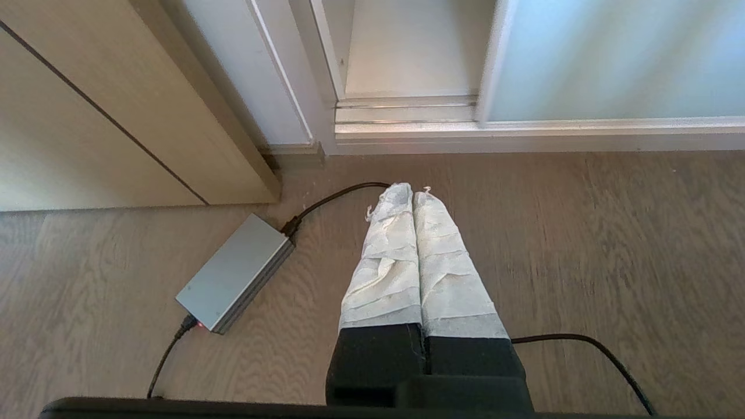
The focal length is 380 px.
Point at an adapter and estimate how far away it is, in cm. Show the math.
Location: (223, 287)
Endpoints: (197, 318), (276, 230)
Apparent size = sqrt((276 - 197)^2 + (318 - 230)^2) = 118 px
Physical size ≈ 20.5 cm
Depth = focal length * physical size / apparent size = 380 * 20.5 / 118 = 66.0 cm
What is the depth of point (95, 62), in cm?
43.8
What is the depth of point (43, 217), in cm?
84.9
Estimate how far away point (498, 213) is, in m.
0.767
